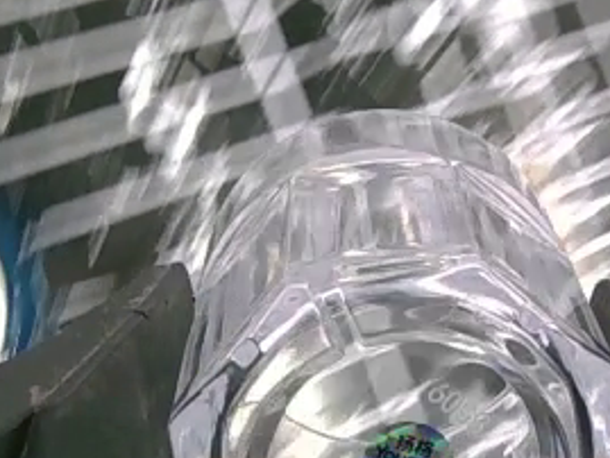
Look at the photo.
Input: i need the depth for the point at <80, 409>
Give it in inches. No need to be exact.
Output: ~4 inches.
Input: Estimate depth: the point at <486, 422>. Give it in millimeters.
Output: ~128 millimeters.
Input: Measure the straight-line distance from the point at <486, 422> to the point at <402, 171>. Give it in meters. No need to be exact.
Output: ~0.05 meters.
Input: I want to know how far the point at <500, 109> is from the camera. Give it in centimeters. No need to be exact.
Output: ~43 centimeters.
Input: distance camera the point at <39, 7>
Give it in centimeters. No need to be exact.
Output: ~39 centimeters.
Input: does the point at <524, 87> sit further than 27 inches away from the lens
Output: No.
